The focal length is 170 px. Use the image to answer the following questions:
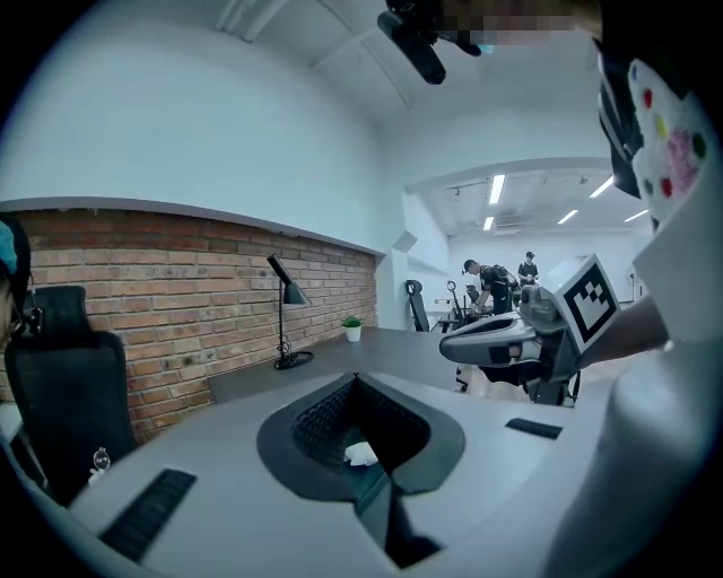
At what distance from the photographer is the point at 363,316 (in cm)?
155.2

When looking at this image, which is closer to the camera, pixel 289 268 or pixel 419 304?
pixel 289 268

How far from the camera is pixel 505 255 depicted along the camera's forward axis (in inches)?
181.47

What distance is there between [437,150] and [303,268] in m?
1.810

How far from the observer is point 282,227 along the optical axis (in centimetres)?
80.8

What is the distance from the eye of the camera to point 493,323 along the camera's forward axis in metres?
0.184

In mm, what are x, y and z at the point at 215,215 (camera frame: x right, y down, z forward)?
(-599, -304, 540)

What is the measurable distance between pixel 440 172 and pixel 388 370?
1833 mm

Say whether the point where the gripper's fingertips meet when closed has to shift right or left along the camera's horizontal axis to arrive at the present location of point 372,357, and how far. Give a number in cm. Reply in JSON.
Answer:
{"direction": "right", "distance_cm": 5.2}

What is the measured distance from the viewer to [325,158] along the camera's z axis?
101.6 cm

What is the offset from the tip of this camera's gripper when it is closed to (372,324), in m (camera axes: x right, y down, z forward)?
(0.109, 0.309, 1.569)

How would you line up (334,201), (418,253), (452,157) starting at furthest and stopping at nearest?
(418,253) > (452,157) > (334,201)

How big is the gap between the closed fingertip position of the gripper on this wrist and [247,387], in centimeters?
68.5

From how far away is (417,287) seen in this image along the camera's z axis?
186.8 cm

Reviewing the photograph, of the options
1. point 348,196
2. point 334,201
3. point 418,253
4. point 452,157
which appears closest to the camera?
point 334,201

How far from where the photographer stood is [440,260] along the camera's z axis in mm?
4360

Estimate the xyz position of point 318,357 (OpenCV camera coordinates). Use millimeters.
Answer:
(-226, 366, 850)

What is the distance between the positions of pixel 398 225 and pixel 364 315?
959mm

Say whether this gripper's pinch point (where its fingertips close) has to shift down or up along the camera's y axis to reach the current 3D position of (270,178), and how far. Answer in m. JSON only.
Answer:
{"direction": "up", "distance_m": 0.598}

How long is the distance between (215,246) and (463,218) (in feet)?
20.436

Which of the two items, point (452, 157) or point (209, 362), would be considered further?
point (452, 157)

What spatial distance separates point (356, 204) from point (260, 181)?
31.49 inches

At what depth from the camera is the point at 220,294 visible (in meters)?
0.633

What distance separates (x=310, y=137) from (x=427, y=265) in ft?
9.873

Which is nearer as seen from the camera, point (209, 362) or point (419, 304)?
point (209, 362)

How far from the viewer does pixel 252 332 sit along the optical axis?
29.39 inches

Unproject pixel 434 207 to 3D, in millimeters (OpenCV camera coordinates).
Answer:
(1993, -2210, 4116)
